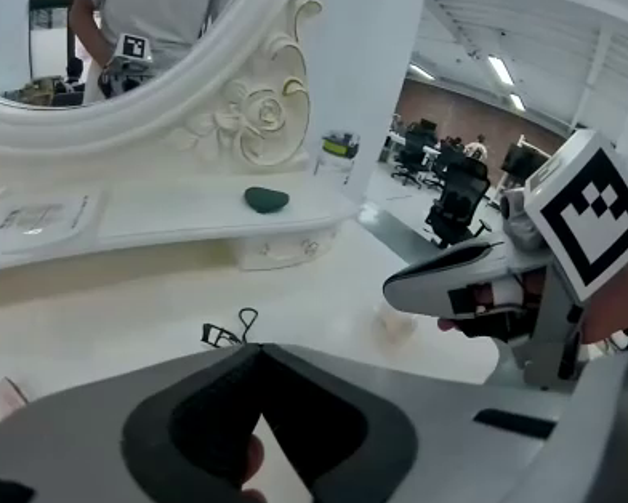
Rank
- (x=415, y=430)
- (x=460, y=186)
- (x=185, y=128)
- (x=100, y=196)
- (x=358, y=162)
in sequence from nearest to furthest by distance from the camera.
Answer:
(x=415, y=430), (x=100, y=196), (x=185, y=128), (x=358, y=162), (x=460, y=186)

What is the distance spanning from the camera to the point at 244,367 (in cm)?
8.8

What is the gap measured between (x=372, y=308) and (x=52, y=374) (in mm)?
377

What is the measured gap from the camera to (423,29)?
2.885 metres

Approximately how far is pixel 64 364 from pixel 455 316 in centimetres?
33.3

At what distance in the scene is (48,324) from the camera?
6.16 inches

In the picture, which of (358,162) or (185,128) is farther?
(358,162)

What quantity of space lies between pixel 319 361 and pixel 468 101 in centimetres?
565.0

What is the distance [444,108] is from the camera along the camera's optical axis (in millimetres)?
4210

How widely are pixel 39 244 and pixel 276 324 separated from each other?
9.98 inches

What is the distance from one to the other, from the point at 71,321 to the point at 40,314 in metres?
0.041

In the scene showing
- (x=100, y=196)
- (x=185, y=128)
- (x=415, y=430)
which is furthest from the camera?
(x=185, y=128)

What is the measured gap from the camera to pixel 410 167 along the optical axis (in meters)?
4.453

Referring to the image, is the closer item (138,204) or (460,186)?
(138,204)

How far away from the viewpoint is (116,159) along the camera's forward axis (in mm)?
209

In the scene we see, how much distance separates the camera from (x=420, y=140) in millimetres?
4342

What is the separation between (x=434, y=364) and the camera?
0.298m

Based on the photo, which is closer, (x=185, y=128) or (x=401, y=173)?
(x=185, y=128)

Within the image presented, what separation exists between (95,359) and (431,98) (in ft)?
19.005

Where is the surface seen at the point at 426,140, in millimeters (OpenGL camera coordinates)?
(2243, 2067, -4341)

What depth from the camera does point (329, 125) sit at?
424mm

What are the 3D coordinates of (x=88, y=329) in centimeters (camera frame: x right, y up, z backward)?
(-22.4, -8.8, -17.8)

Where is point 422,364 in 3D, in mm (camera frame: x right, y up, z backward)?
(138, -140, -292)
